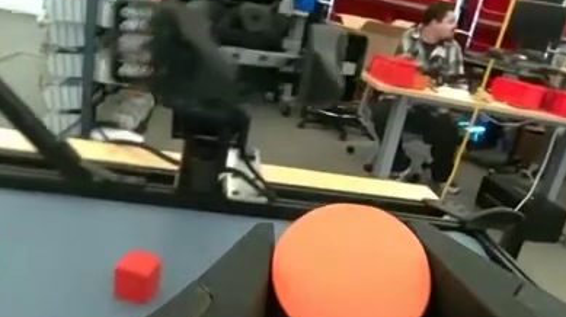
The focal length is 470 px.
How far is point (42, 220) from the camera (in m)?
0.471
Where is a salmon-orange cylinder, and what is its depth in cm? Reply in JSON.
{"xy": [351, 268], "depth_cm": 8.2}
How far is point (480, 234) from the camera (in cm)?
62.7
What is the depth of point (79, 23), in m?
2.404
